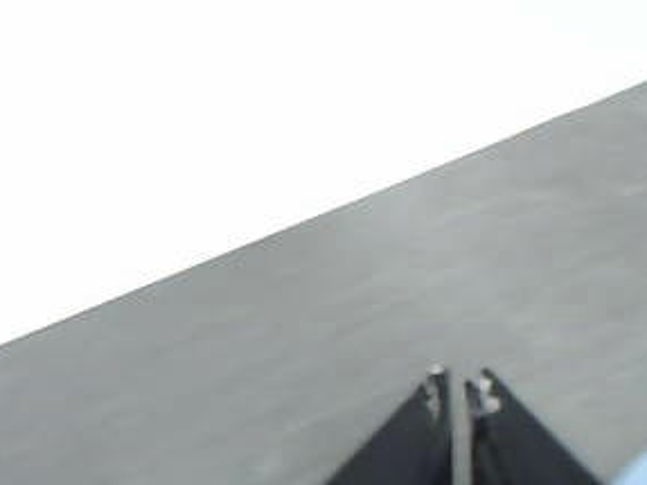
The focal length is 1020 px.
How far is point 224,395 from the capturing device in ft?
2.211

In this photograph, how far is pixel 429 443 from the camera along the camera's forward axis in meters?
0.106

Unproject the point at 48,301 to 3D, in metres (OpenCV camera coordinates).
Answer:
(-0.194, 0.041, 0.770)

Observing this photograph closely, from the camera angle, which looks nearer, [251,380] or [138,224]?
[251,380]

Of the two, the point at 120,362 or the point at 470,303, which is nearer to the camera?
the point at 470,303

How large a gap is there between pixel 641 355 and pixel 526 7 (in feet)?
1.005

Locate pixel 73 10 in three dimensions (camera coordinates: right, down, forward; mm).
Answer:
(-158, -149, 677)

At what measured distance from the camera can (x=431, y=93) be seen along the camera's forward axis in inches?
30.97

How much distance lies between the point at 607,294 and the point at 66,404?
0.362 metres

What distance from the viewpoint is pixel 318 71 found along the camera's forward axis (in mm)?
748

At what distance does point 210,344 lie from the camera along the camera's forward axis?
0.720 metres

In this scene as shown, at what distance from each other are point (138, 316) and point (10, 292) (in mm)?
88

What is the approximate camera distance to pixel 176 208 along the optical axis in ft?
2.515

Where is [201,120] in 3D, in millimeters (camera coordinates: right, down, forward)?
(-85, -87, 739)

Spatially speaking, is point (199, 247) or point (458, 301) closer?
point (458, 301)

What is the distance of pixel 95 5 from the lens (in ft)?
2.231

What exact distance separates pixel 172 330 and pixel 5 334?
0.124 metres

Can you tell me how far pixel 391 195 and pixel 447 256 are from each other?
0.102 meters

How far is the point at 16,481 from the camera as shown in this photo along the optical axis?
2.179ft

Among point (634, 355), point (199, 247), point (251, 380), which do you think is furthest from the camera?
point (199, 247)

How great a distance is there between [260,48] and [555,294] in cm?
26.8

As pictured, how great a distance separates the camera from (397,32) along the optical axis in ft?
2.464

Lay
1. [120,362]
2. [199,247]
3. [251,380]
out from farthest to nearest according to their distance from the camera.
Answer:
[199,247] → [120,362] → [251,380]
